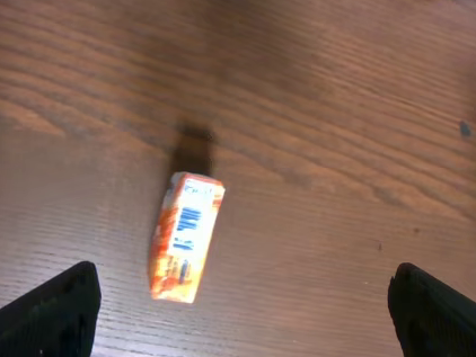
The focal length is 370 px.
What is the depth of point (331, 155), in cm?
29.9
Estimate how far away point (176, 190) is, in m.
0.225
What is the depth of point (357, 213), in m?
0.303
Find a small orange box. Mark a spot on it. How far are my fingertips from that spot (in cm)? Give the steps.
Where the fingertips would meet: pixel (238, 284), depth ≈ 9.5 cm
Small orange box: pixel (195, 194), depth ≈ 21.8 cm
Ahead = object depth - fingertip depth = 21.8 - 9.5 = 12.3 cm
Right of the fingertips ≈ -2.7 cm
Down from the fingertips ≈ -1.0 cm
Total distance = sqrt(ahead^2 + right^2 + down^2) = sqrt(12.3^2 + (-2.7)^2 + (-1.0)^2) = 12.6 cm
